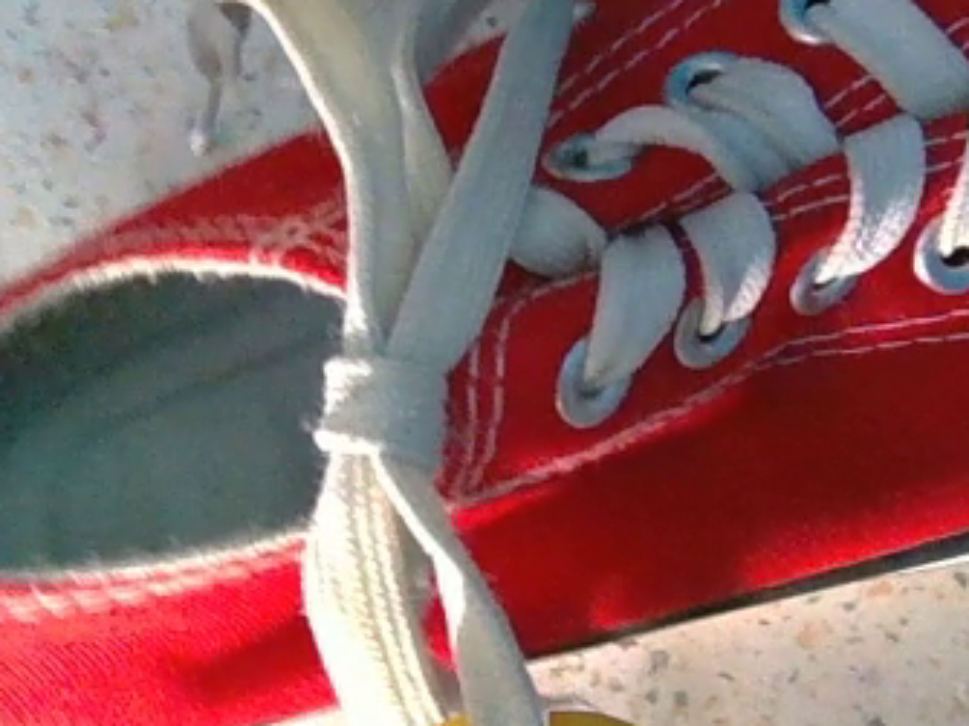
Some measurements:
Input: in camera coordinates (x right, y down, z forward), what is the position of the knot? use inches.
Output: -0.4, 0.2, 3.6
